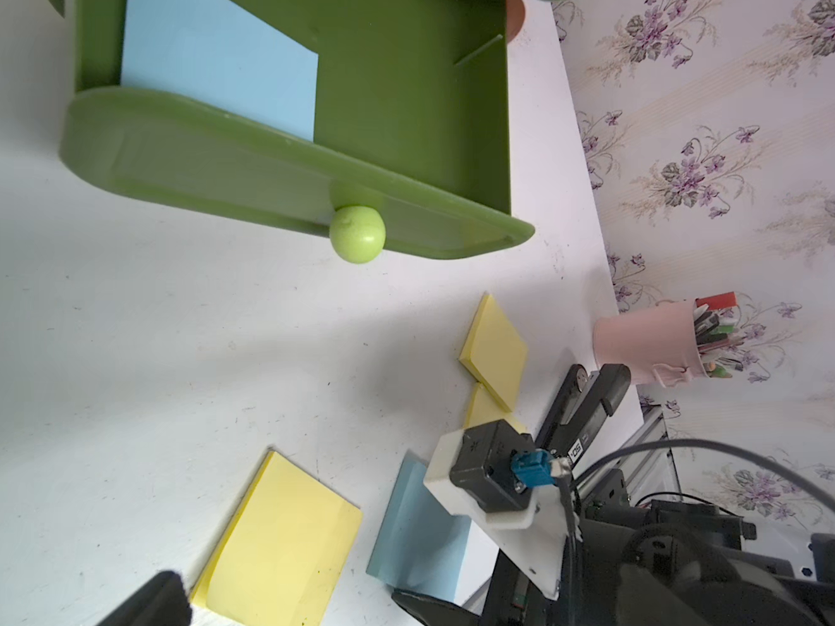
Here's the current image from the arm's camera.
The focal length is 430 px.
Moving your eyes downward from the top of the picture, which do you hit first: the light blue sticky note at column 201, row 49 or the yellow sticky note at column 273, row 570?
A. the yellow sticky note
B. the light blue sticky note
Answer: B. the light blue sticky note
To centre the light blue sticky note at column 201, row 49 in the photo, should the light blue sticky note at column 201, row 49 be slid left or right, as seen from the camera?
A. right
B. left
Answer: A. right
